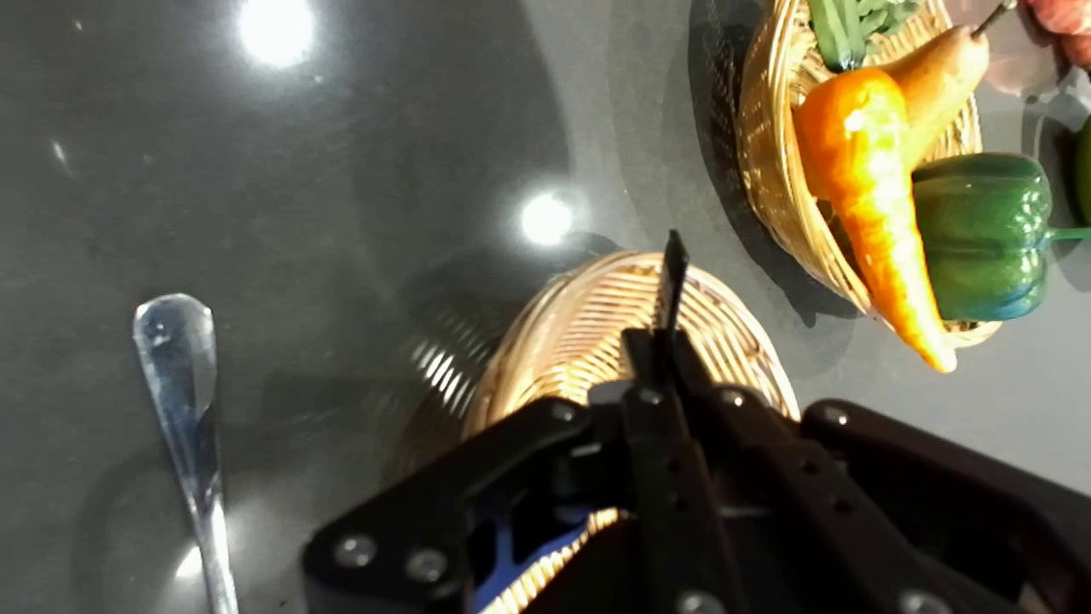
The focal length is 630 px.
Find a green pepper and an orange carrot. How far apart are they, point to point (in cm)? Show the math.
Green pepper: pixel (983, 199), depth ≈ 29.3 cm
Orange carrot: pixel (850, 116), depth ≈ 26.4 cm
Difference in the image plane ≈ 8.2 cm
Depth difference = 29.3 - 26.4 = 2.9 cm
Straight-line distance = √(difference in the image plane² + depth difference²) = √(8.2² + 2.9²) = 8.7 cm
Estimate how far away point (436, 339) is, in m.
0.235
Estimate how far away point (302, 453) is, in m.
0.207
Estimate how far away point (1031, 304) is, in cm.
30.9
